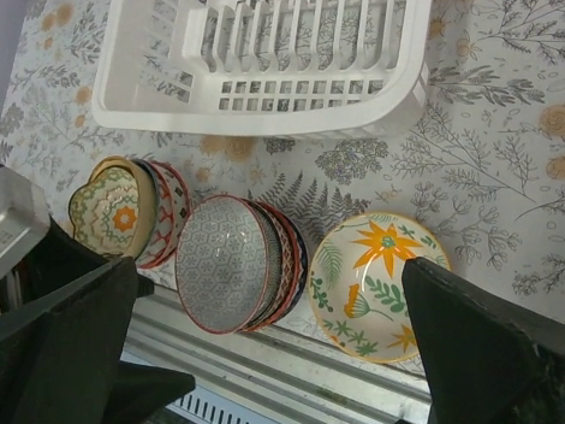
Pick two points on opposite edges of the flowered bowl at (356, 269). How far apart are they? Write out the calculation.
Actual size: about 12.2 cm
Edge pixels: (348, 352), (398, 215)
Apparent size = sqrt((398 - 348)^2 + (352 - 215)^2) = 146 px
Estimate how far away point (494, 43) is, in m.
0.423
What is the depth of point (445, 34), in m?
0.447
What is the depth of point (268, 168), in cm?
52.3
